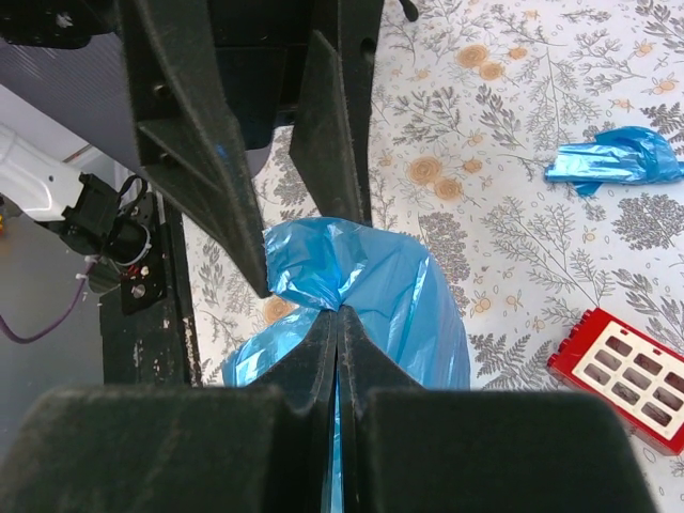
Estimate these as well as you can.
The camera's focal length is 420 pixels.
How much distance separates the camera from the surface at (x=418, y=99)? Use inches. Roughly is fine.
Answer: 22 in
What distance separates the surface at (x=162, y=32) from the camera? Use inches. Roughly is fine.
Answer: 5 in
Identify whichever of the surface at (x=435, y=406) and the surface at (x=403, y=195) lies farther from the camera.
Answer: the surface at (x=403, y=195)
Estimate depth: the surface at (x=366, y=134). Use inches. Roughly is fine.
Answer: 6 in
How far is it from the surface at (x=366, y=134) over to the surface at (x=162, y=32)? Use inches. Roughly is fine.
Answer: 3 in
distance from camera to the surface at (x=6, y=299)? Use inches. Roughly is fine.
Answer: 27 in
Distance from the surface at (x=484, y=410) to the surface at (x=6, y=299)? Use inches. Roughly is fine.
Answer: 34 in
